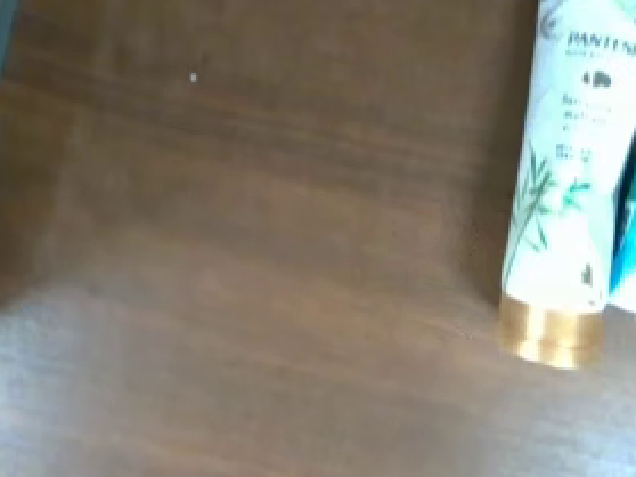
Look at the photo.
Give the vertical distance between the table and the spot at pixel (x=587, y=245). 4.4 cm
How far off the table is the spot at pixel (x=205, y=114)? 0.0 cm
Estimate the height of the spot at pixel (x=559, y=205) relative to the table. 4.3 cm
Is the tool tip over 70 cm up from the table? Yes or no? No
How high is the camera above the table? 36.6 cm
